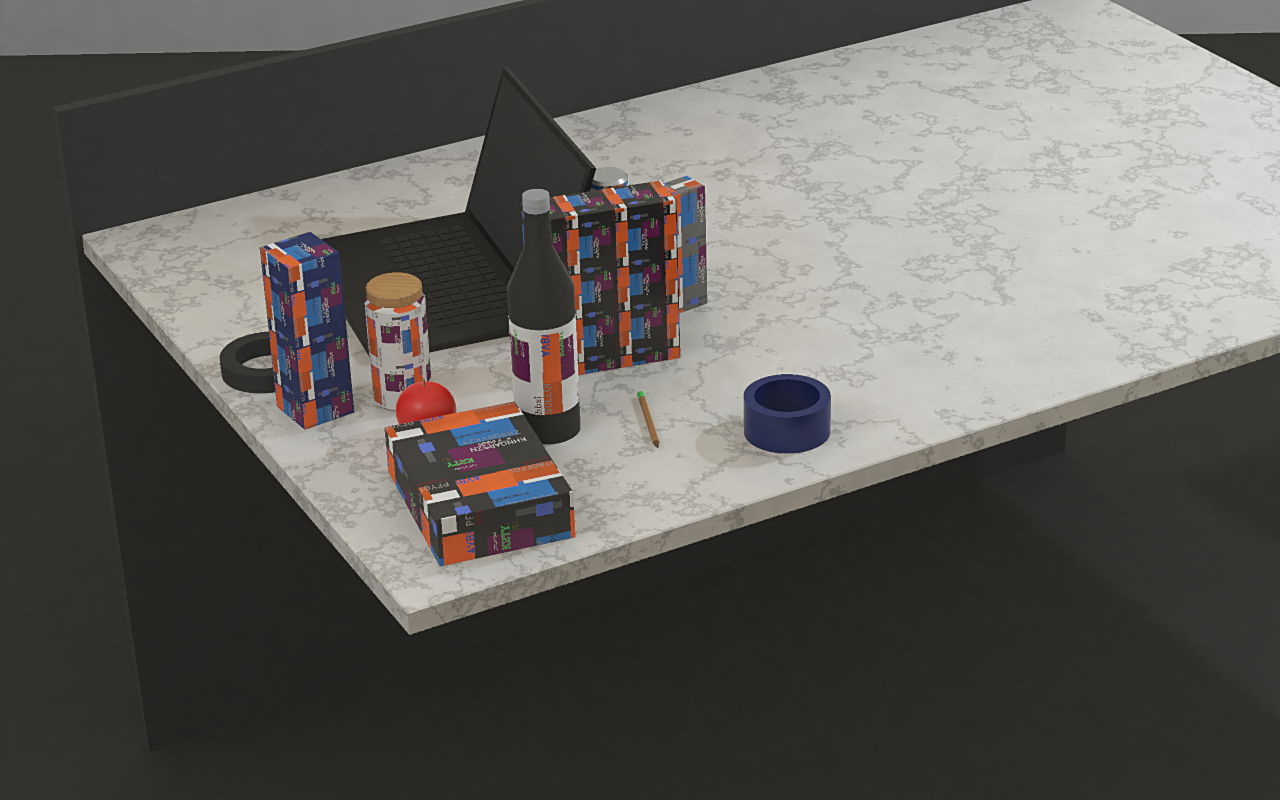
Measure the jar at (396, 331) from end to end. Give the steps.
True size ≈ 14.0 cm
Endpoints: (392, 273), (402, 391)
Apparent size = √((402 - 392)² + (391 - 273)²) = 118 px
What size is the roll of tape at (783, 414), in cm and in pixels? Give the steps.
True size ≈ 9.8 cm
Endpoints: (744, 414), (830, 414)
Apparent size = 830 - 744 = 86 px
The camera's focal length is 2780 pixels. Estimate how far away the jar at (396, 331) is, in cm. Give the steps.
Distance = focal length × true size / apparent size = 2780 × 14.0 / 118 = 329.8 cm
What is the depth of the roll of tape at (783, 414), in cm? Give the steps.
Distance = focal length × true size / apparent size = 2780 × 9.8 / 86 = 316.8 cm
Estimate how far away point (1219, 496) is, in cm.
467.5
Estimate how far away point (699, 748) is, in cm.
411.0
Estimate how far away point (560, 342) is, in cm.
314.7
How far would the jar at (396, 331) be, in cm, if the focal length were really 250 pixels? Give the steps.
Distance = focal length × true size / apparent size = 250 × 14.0 / 118 = 29.7 cm
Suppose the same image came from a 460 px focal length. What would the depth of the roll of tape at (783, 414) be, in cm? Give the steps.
Distance = focal length × true size / apparent size = 460 × 9.8 / 86 = 52.4 cm
